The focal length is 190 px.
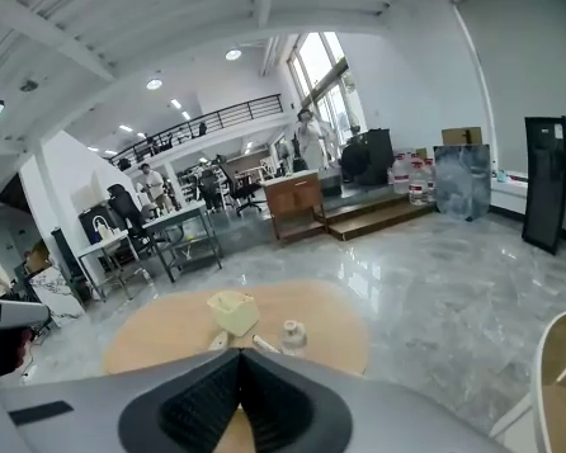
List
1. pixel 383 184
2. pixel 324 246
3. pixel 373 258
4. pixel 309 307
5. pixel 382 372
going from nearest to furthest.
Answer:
1. pixel 309 307
2. pixel 382 372
3. pixel 373 258
4. pixel 324 246
5. pixel 383 184

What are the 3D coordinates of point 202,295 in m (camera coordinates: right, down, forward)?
(-0.357, 0.307, 0.775)

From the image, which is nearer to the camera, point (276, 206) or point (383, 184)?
point (276, 206)

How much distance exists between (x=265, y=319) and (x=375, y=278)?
1.079 m

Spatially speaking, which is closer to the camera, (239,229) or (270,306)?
(270,306)

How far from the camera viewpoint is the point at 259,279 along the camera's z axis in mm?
1693

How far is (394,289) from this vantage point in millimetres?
1193

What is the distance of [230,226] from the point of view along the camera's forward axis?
2.621 m

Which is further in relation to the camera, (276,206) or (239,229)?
(239,229)

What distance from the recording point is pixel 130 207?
2.109 m

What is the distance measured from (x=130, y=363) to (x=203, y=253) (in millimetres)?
1844

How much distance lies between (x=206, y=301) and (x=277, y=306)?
32.4 cm

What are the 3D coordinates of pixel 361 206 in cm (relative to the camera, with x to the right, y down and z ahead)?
(99.8, -26.9, 248.2)

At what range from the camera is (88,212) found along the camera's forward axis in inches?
75.60

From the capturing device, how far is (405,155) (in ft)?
8.417

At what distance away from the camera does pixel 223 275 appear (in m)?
1.908

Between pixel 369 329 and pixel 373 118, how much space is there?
3.826 m

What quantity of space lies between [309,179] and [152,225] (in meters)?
1.767

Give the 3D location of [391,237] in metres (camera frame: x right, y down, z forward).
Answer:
(1.102, 0.092, 1.902)

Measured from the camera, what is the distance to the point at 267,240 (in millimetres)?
2542

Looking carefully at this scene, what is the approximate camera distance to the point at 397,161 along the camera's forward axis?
256.5 cm

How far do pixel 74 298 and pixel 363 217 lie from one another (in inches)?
155.57

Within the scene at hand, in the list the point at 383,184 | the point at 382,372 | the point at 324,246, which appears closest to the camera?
the point at 382,372
